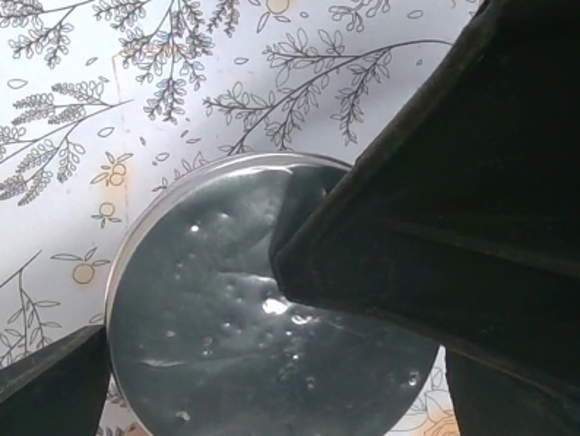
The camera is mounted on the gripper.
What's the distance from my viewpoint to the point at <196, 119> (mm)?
Roughly 235 mm from the viewpoint.
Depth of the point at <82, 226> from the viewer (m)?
Approximately 0.229 m.
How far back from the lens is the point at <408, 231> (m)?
Approximately 0.106 m.
